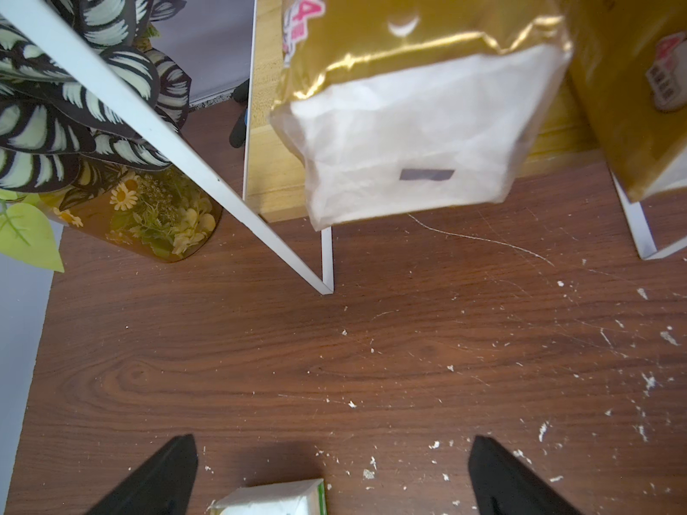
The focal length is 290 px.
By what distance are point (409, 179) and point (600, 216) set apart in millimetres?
266

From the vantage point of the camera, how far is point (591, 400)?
0.240 m

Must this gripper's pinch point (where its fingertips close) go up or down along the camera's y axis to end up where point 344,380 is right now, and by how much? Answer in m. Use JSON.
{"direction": "down", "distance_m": 0.058}

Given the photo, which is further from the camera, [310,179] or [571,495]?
[571,495]

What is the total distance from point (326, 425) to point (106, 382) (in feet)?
0.938

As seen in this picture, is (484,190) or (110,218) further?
(110,218)

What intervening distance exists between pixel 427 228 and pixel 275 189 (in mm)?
192

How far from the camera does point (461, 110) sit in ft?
0.285

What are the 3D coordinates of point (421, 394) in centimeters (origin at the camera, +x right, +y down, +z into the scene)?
(7.1, 11.8, 26.3)

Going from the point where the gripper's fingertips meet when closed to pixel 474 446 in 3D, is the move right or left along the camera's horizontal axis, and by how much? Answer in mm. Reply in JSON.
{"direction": "right", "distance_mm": 46}

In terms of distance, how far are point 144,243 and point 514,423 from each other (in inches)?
16.14

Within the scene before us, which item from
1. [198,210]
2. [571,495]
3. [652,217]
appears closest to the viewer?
[571,495]

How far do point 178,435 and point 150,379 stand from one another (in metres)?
0.074

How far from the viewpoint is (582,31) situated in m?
0.132

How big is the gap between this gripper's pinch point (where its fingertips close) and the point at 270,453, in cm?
22.8

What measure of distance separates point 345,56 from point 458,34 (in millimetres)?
27

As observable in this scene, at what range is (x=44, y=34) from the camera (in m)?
0.074

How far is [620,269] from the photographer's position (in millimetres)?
266

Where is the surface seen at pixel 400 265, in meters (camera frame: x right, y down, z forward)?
(0.058, 0.009, 0.304)

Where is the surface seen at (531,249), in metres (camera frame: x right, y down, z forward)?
(0.175, -0.006, 0.285)

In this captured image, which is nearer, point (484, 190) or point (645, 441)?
point (484, 190)

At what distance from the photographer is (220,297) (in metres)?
0.336

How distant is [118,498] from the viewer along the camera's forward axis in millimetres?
60

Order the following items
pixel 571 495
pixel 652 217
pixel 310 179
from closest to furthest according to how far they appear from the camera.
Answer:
pixel 310 179
pixel 571 495
pixel 652 217

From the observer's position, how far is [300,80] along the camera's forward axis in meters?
0.083

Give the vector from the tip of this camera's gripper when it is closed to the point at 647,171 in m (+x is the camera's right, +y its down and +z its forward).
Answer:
(0.109, -0.084, 0.016)

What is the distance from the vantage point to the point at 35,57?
0.128 metres
